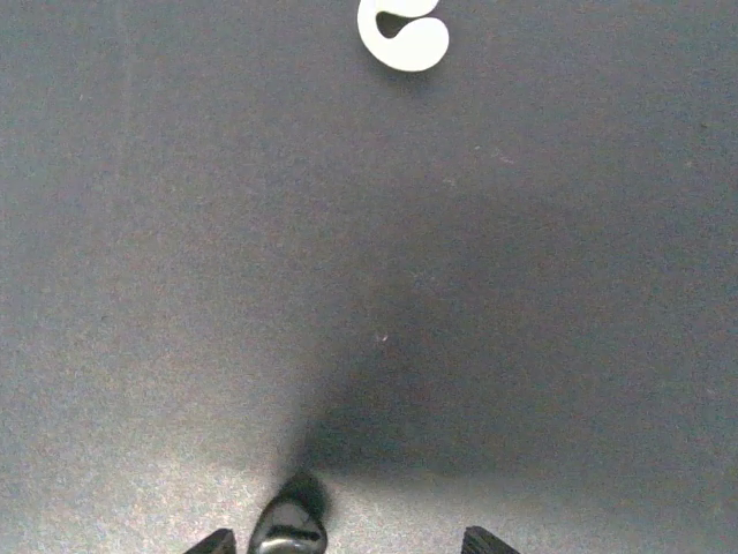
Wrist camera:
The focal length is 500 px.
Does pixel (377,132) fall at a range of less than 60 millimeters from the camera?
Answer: Nope
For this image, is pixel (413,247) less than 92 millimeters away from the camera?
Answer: Nope
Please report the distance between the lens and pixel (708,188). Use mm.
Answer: 138 millimeters
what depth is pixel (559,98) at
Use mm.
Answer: 138 millimeters
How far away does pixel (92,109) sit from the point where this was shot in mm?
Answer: 137 millimeters
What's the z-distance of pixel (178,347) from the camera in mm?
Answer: 134 millimeters
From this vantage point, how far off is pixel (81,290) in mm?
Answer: 134 millimeters
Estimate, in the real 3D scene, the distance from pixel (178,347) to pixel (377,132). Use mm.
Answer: 81 millimeters
